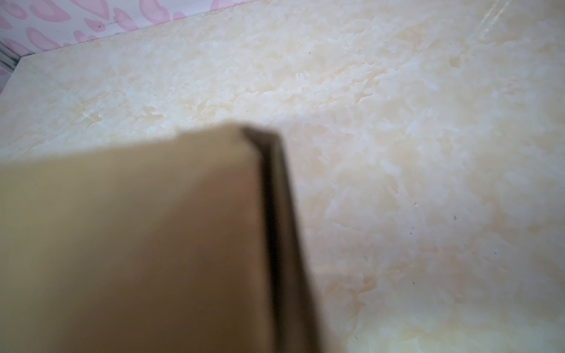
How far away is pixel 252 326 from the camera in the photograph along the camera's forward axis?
0.180 metres

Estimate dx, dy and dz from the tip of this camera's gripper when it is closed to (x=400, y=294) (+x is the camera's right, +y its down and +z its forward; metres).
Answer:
(0.121, 0.060, 0.103)

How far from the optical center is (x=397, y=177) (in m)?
0.239

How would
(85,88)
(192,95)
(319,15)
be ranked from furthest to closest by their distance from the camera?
(85,88)
(319,15)
(192,95)

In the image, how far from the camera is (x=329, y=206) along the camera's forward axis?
23.9cm

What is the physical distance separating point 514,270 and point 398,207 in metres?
0.111

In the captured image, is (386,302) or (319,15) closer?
(386,302)

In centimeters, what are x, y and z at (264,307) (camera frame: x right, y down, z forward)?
(-1.7, 12.1, 19.7)

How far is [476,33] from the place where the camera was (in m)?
0.295

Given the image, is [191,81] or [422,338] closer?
[422,338]

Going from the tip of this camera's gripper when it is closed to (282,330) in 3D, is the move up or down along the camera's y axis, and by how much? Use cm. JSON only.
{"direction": "down", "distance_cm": 9.5}

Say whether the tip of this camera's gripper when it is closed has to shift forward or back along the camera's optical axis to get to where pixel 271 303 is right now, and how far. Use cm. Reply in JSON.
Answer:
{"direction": "back", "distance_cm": 1.9}

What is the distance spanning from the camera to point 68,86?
402mm

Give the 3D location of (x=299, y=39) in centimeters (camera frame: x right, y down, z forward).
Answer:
(3.2, -22.8, 34.8)

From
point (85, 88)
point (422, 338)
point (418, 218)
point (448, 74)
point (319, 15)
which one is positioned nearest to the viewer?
point (422, 338)

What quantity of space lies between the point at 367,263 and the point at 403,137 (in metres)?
0.156

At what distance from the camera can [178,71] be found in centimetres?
36.6

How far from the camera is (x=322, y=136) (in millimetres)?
273

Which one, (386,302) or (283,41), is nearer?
(386,302)

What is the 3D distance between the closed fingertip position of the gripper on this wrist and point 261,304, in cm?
12.5

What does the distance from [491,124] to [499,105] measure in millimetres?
31

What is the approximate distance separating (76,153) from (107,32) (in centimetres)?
30.7

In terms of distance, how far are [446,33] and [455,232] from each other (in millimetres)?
287

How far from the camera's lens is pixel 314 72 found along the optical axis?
0.316 meters

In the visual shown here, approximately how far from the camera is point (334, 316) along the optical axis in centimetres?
20.0

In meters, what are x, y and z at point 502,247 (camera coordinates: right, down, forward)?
(0.222, 0.066, 0.198)

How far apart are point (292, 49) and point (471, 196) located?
32.0cm
